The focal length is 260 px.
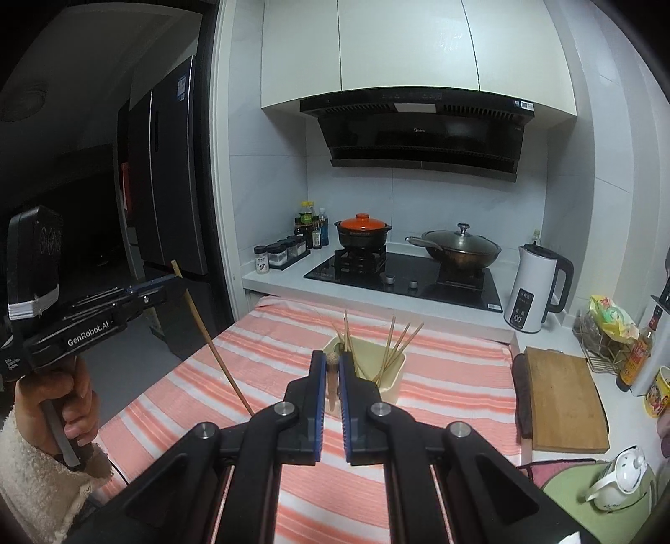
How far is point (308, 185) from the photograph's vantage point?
137.6 centimetres

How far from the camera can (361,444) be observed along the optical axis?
68 millimetres

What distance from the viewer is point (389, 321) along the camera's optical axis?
768 millimetres

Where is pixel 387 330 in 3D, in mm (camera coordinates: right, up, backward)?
(170, -123, -748)

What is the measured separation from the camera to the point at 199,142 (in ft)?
2.530

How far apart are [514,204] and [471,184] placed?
0.767 feet

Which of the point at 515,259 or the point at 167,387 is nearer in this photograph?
the point at 167,387

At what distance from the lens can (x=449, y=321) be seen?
2.336ft

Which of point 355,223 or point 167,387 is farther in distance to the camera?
point 355,223

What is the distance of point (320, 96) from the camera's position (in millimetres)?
791

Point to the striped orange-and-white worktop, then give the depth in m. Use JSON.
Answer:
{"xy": [439, 360], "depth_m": 0.627}

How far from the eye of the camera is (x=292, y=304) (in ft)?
2.944

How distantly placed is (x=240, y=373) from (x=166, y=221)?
0.953 meters

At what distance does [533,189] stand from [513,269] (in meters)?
0.411

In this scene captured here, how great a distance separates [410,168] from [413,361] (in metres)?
0.871

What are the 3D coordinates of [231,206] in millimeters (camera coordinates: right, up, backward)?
(-382, 320, -906)

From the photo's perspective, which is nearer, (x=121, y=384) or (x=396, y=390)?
(x=396, y=390)

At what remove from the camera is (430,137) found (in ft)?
2.854
